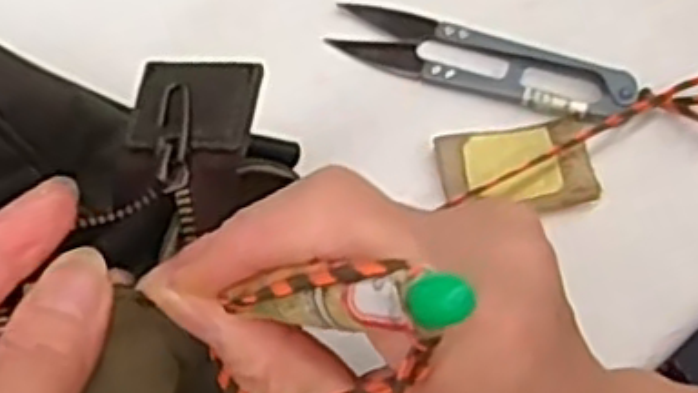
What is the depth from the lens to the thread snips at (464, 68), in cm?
34.8
